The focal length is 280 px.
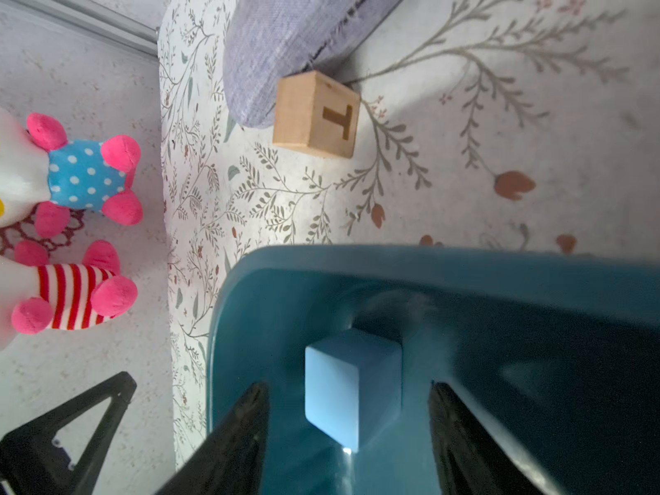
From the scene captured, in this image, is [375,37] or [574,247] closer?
[574,247]

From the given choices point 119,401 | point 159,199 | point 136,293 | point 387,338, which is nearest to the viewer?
point 387,338

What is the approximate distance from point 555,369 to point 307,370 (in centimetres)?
8.8

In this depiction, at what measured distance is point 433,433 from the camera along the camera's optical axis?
3.55 inches

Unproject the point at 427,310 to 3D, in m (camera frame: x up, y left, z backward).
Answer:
(-0.024, -0.040, -0.111)

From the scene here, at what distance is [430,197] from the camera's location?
112mm

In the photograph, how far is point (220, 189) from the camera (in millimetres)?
265

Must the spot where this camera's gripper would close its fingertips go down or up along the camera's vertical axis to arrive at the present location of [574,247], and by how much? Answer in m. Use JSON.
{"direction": "up", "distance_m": 0.049}

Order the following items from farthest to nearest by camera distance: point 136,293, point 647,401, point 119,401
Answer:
1. point 136,293
2. point 119,401
3. point 647,401

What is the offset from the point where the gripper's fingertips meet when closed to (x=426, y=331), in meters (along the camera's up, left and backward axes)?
(0.017, -0.032, -0.016)

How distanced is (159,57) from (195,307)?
0.341 meters

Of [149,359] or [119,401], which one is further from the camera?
[149,359]

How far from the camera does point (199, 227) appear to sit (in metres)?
0.308

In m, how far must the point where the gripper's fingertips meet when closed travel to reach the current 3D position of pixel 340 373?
0.012

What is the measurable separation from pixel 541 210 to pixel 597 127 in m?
0.025

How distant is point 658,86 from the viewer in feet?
0.209

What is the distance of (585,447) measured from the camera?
2.97 inches

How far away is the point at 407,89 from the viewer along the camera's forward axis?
0.384 feet

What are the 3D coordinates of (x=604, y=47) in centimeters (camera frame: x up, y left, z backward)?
(5.2, -7.7, -7.1)

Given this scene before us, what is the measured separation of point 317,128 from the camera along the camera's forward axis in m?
0.124

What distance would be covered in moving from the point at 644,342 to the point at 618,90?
6.3cm

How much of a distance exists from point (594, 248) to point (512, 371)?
0.044 metres

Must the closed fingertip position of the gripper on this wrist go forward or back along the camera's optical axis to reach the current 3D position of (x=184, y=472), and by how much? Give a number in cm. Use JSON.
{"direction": "back", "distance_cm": 3.3}

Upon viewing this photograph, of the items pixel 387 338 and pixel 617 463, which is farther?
pixel 387 338

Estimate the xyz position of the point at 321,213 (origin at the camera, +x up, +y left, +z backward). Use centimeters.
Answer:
(1.9, 0.4, -16.3)

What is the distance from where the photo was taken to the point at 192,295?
12.97 inches

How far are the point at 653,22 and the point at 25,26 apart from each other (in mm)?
607
